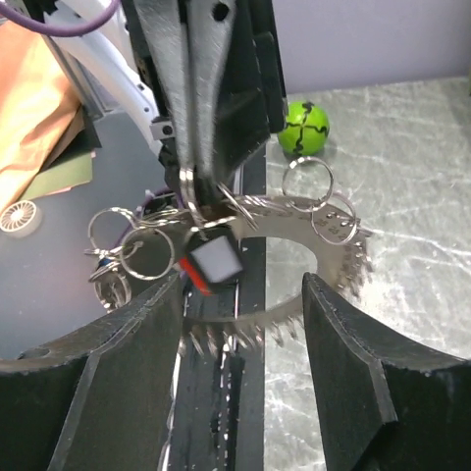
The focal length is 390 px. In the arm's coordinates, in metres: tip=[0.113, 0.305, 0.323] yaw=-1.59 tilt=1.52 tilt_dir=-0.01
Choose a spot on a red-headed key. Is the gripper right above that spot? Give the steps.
Red-headed key: pixel (210, 266)
Going straight down, the gripper lands at: (292, 430)
Gap right in the image ~ -0.012 m
Gap up in the image ~ 0.006 m
Image right, in the arm's axes = (cos(yaw), sin(yaw)) = (cos(-1.59), sin(-1.59)) = (-0.019, -1.000)
Image up, in the arm's axes = (-sin(yaw), cos(yaw)) = (1.000, -0.019)
Move = gap right * image right + gap up * image up = -0.012 * (-0.019, -1.000) + 0.006 * (1.000, -0.019) = (0.006, 0.012) m
New position = tip + move = (0.113, 0.305) + (0.006, 0.012) = (0.119, 0.317) m
Distance to move = sqrt(0.006**2 + 0.012**2) = 0.013 m
Lined up (within 0.02 m)? 0.013 < 0.02, so yes
